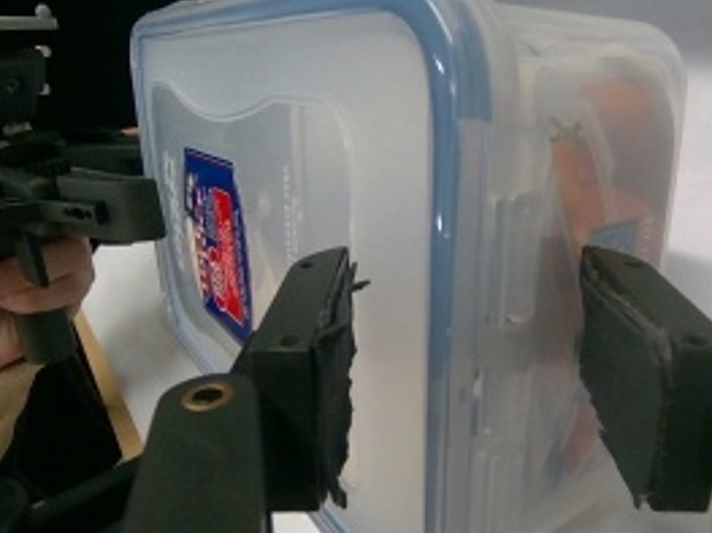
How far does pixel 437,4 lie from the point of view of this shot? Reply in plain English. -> Pixel 437,4 sits 79 millimeters from the camera.
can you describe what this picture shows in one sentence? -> two black gripper jaws are in front of a clear plastic container with a blue-edged lid and something orange inside, while a hand holds another black gripper-like device on the left.
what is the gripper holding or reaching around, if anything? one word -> container
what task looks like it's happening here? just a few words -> handling a lidded plastic container
